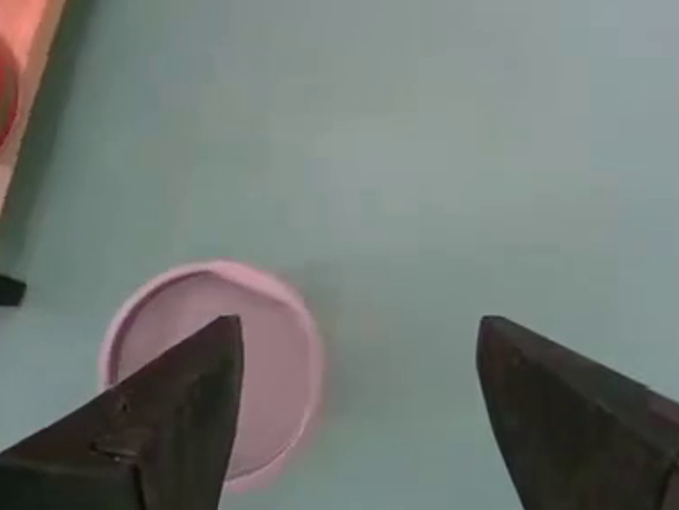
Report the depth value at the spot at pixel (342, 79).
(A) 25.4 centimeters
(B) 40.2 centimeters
(A)

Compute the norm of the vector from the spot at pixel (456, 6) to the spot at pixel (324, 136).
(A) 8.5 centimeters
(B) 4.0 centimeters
(A)

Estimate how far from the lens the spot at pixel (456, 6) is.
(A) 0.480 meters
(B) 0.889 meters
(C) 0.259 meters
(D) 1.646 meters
(C)

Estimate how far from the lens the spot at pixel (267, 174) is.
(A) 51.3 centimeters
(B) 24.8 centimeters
(B)

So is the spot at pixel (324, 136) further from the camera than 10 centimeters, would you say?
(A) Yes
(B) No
(A)

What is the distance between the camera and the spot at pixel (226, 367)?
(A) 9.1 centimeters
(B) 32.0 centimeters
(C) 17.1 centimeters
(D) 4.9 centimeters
(A)

